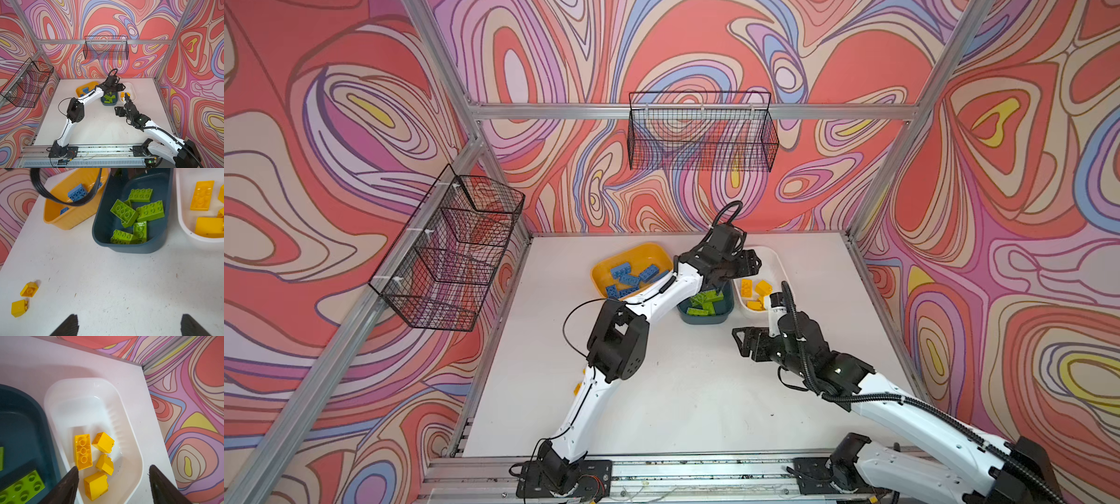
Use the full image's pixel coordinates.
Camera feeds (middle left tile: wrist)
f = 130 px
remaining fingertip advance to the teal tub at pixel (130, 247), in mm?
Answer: 145 millimeters from the fingertips.
